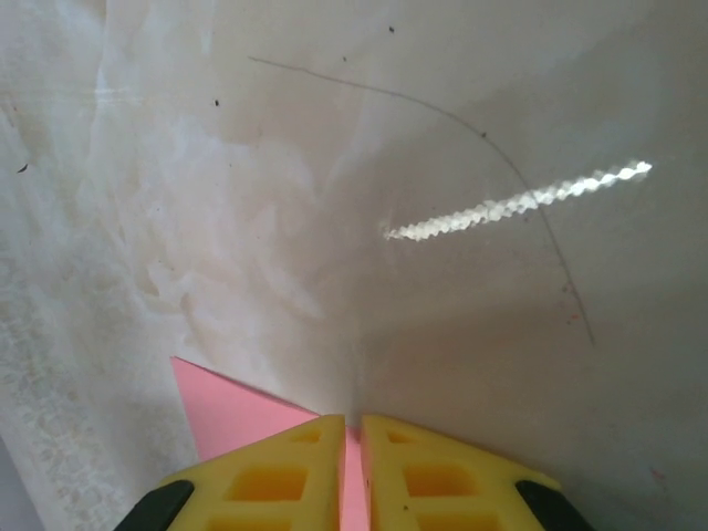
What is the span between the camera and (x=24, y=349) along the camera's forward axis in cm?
28.4

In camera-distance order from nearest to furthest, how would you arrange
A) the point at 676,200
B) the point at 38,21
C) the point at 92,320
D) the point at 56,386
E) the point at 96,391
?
the point at 676,200 → the point at 38,21 → the point at 92,320 → the point at 96,391 → the point at 56,386

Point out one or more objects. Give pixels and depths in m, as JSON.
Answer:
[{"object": "thin curved scratch", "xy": [520, 177], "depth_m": 0.058}]

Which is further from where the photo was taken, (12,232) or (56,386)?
(56,386)

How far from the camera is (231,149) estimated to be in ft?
0.306

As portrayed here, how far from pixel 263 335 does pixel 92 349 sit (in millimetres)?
131

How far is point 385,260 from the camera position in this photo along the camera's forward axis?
7.7 cm

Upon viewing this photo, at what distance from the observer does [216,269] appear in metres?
0.111

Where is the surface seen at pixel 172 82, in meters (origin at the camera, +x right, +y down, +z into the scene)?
(-0.042, -0.043, 0.099)

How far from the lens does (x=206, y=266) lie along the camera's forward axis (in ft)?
0.373

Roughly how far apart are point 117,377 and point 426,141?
0.175 metres

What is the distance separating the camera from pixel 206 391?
136 mm

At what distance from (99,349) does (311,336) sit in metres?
0.138

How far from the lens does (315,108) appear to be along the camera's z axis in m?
0.076

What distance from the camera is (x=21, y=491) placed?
1.780ft

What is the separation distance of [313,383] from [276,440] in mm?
25

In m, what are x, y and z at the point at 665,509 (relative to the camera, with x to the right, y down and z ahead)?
(0.043, 0.033, 0.060)

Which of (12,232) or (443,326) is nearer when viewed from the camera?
(443,326)
